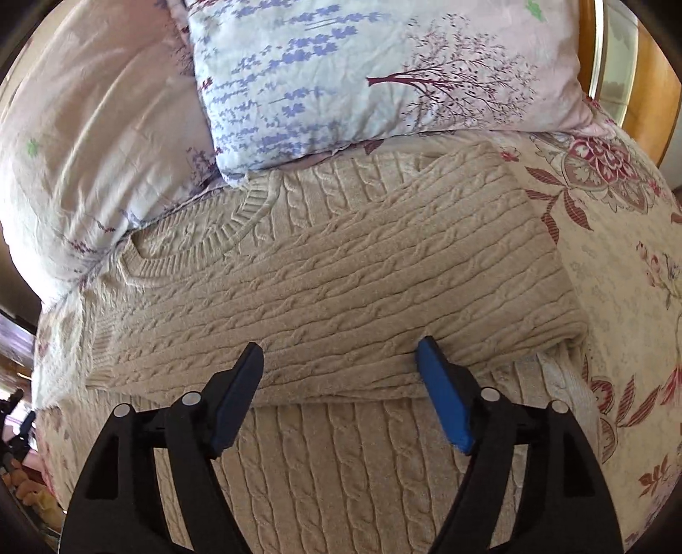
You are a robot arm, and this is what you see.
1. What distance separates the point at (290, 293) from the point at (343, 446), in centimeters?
Roughly 8.8 cm in a straight line.
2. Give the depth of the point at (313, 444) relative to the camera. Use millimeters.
Approximately 106 mm.
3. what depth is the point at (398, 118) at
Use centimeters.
That's 16.9 cm.
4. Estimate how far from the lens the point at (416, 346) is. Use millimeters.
Close to 112 mm.
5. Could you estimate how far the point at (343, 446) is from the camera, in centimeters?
The point at (343, 446) sits about 10.2 cm away.
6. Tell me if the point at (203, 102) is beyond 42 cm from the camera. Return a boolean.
False
